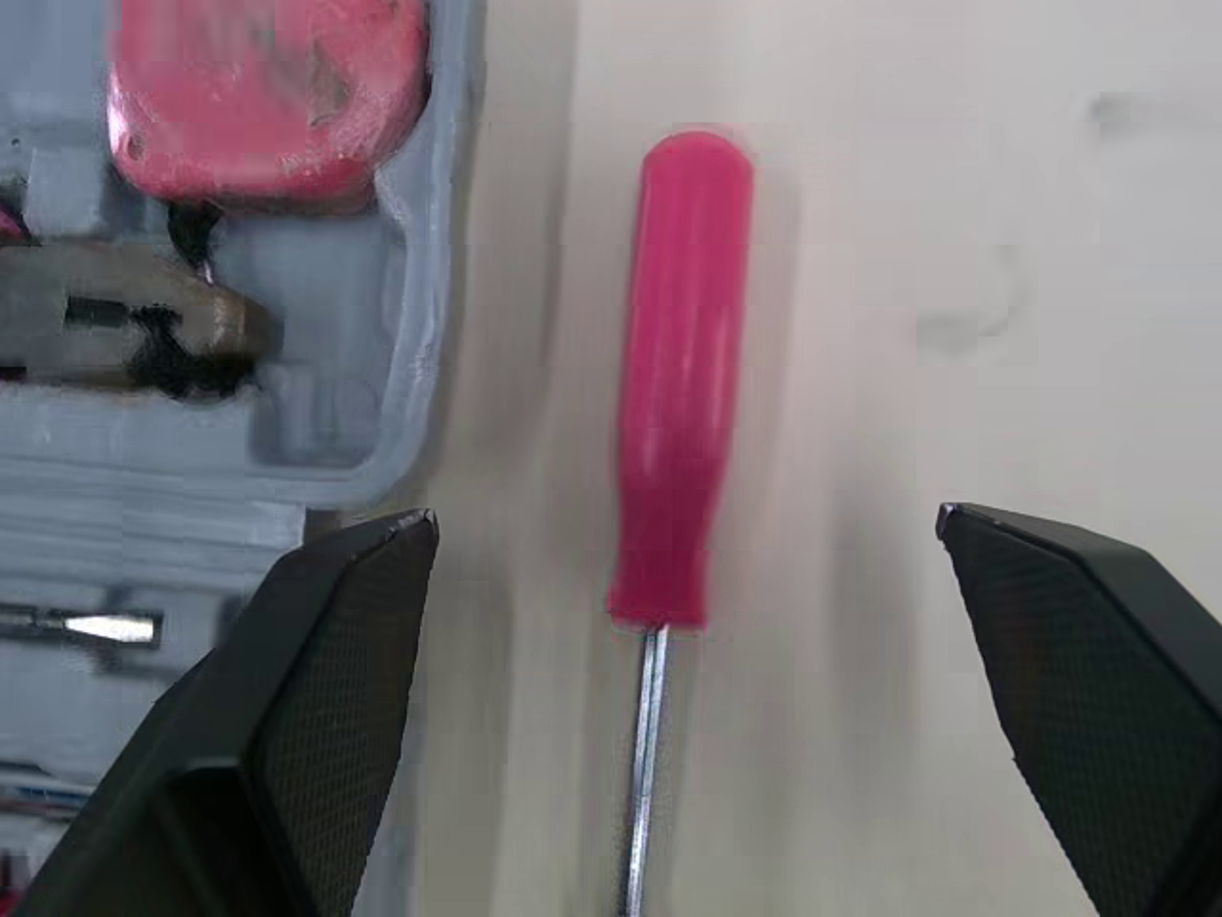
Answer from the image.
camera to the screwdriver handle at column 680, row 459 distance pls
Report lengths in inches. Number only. 5.0
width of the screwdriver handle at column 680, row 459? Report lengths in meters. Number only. 0.020
